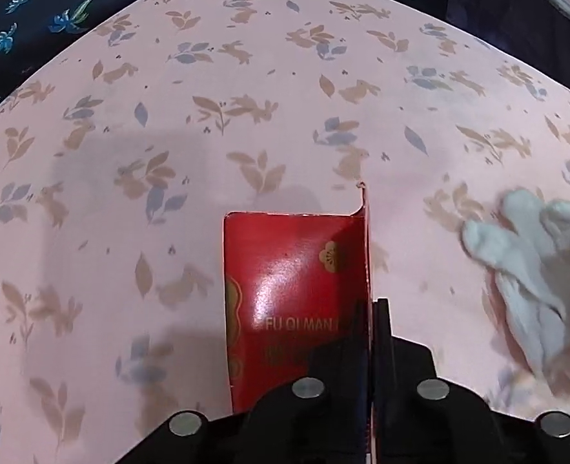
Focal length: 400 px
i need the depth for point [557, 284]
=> Maybe 15.9 cm.
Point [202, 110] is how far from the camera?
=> Its depth is about 22.4 cm.
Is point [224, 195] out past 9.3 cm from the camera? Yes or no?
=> yes
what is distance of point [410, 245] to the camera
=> Maybe 18.2 cm.
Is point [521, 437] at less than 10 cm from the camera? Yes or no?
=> yes
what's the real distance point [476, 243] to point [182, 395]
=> Somewhere around 15.3 cm.
